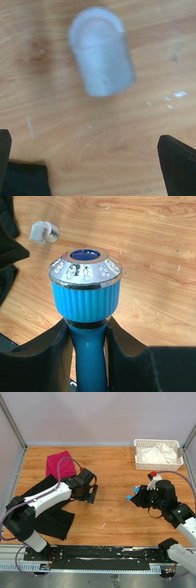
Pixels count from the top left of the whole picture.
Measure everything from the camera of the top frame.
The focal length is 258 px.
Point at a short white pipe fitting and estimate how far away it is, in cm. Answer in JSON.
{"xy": [101, 52], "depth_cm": 14.8}
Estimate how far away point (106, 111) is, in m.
0.221
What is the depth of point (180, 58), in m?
0.201
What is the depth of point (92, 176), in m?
0.248
